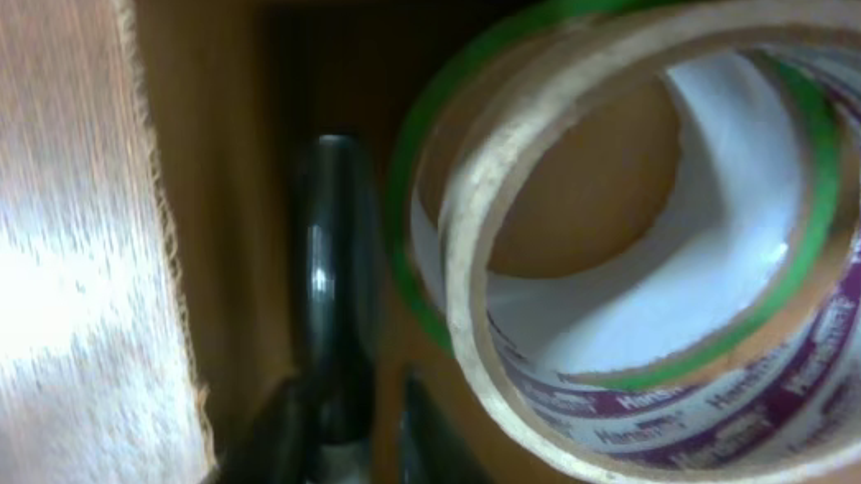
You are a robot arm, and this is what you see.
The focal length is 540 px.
Operator: How far from the tips of my gripper is the pale tape roll at (814, 27)? Answer in mm.
Robot: About 90mm straight-line.
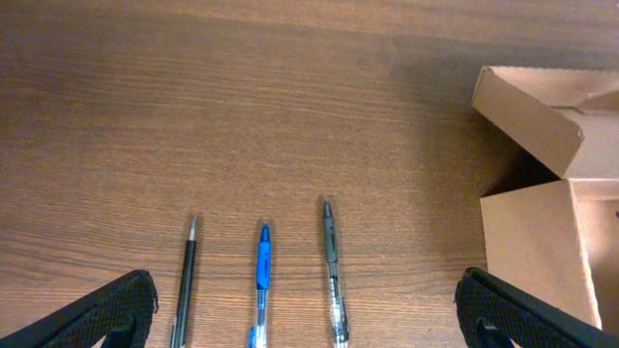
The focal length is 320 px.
Operator: How far from the tips of my gripper is the grey pen at (340, 328)? Answer in mm.
Robot: About 207mm straight-line.
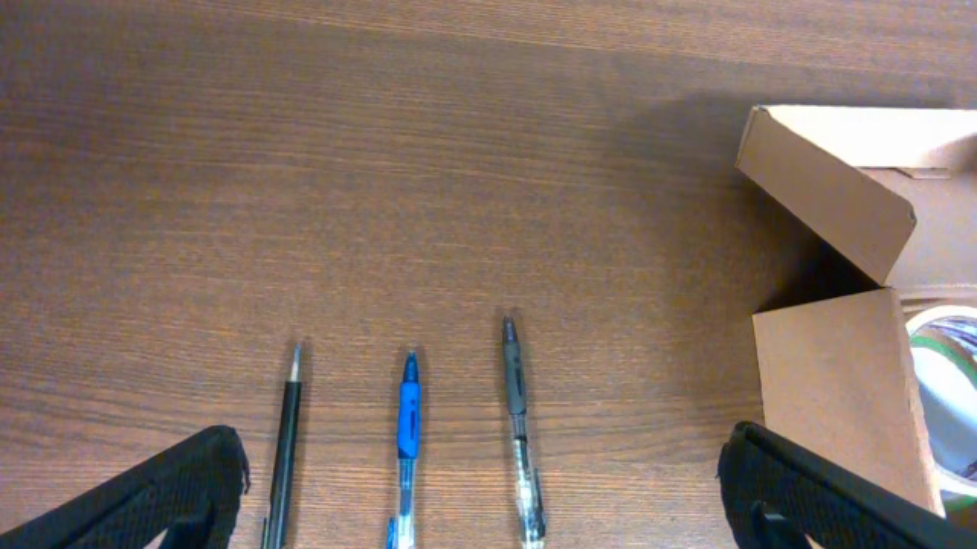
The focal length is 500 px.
Operator: How far from the tips of my gripper is the grey pen at (527, 473)? Answer in mm.
Robot: About 200mm straight-line.
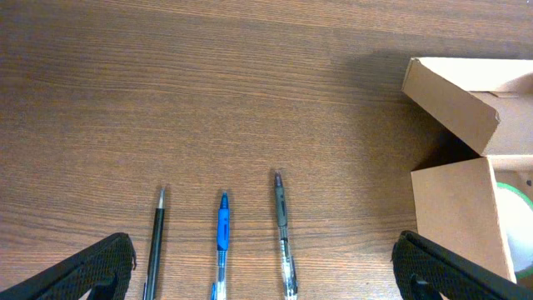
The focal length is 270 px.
Operator: How far from the tips of my gripper is the black pen at (151, 284)? Answer in mm.
Robot: About 223mm straight-line.
